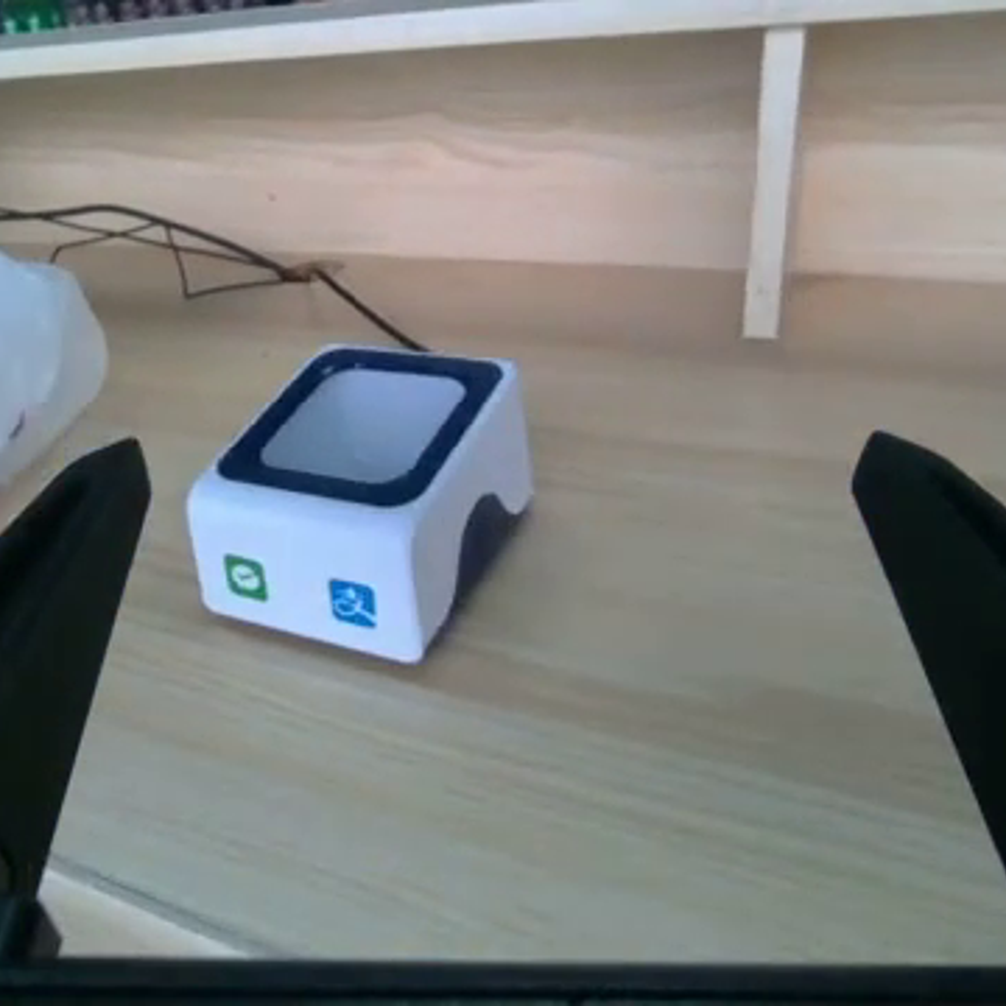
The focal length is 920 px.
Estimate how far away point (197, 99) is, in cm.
65.2
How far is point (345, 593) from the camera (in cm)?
28.3
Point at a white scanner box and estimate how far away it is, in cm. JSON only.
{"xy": [361, 504], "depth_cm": 27.7}
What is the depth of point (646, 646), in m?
0.281
